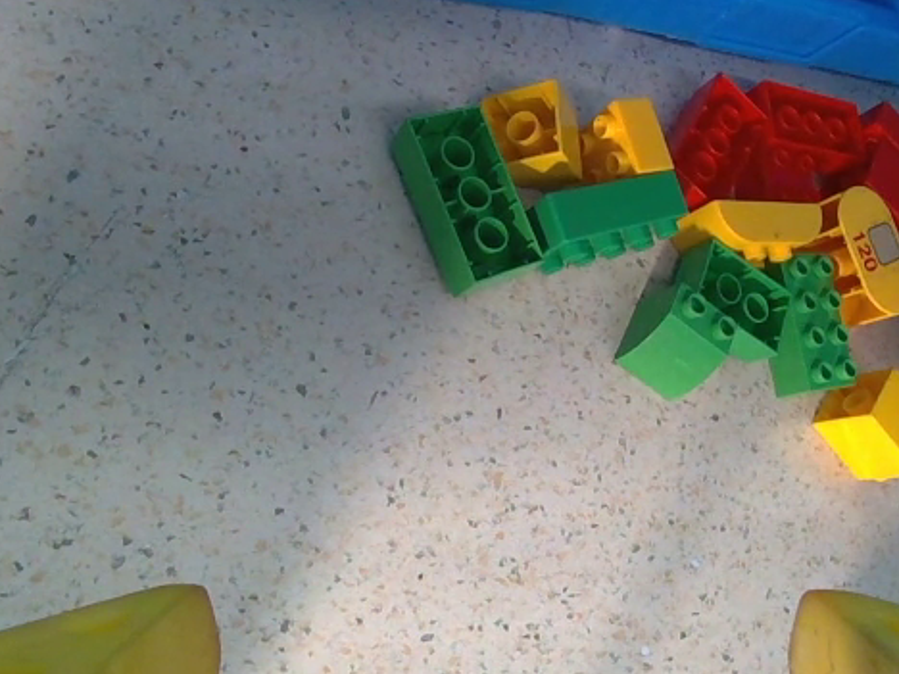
Operator: If you crop this photo from the bottom edge upward, is the green lego at (450, 164) the last of the two to be cut away, compared with the green brick at (813, 360)?
Robot: Yes
Operator: Which of the green brick at (813, 360) or the green lego at (450, 164) could be slid right, as the camera sees it, without getting any closer to the other?
Robot: The green brick
Operator: Would denying that the green brick at (813, 360) is to the right of the green lego at (450, 164) be a mistake?
Robot: Yes
Operator: In a Cartesian frame with y pointing up over the image, would subtracting the y of the green lego at (450, 164) from the y of the green brick at (813, 360) give a positive or negative number?
Robot: Negative
